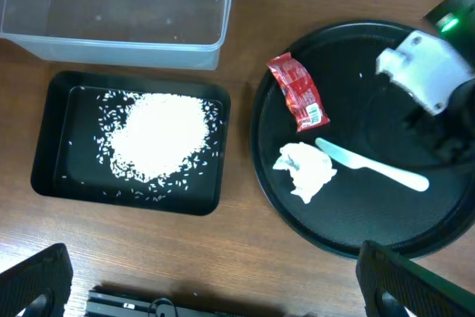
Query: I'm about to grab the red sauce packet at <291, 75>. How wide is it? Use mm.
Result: About 45 mm, judging by the image.
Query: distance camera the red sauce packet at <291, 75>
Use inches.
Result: I'd say 17.0 in.
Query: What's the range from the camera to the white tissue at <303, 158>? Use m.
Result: Estimated at 0.426 m.
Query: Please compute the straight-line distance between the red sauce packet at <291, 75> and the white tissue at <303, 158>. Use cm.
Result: I get 12.3 cm.
